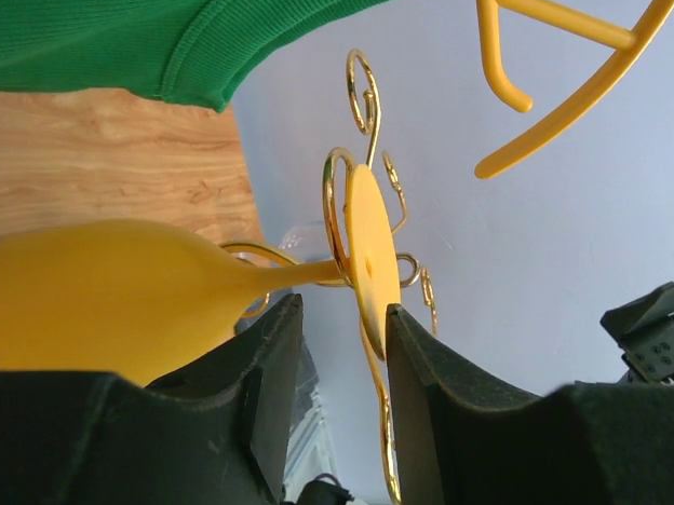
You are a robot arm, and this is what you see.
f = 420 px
Question: Estimate the distance between the camera and the spot at pixel (561, 325). A rough figure will do. Answer in a sentence.
Answer: The camera's distance to the spot at pixel (561, 325) comes out to 71 centimeters.

Question: Estimate the depth separation of the spot at pixel (560, 63) relative to the spot at pixel (14, 25). A rough figure will do. Answer in a sentence.
Answer: Seen from the camera, the spot at pixel (560, 63) lies further off than the spot at pixel (14, 25) by about 50 centimeters.

Question: distance camera the spot at pixel (150, 281)
A rough figure will do. Answer in a sentence.
Answer: The camera sees the spot at pixel (150, 281) at a depth of 16 centimeters.

Question: Report the depth value at the spot at pixel (351, 228). A rough figure will do. Answer in a sentence.
Answer: The depth at the spot at pixel (351, 228) is 13 centimeters.

Question: Okay, the spot at pixel (135, 135) versus the spot at pixel (218, 486): which one's closer to the camera? Answer in a sentence.
Answer: When the spot at pixel (135, 135) and the spot at pixel (218, 486) are compared by distance to the camera, the closer is the spot at pixel (218, 486).

Question: I need the actual distance from the spot at pixel (560, 63) to the spot at pixel (561, 325), not the on-screen one. A rough figure will do. Answer in a sentence.
Answer: The spot at pixel (560, 63) and the spot at pixel (561, 325) sit about 42 centimeters from each other.

Question: How far is the spot at pixel (218, 486) to the spot at pixel (351, 228)? A rough figure will do. Answer in a sentence.
Answer: Measured point to point, the spot at pixel (218, 486) and the spot at pixel (351, 228) are 9 centimeters apart.

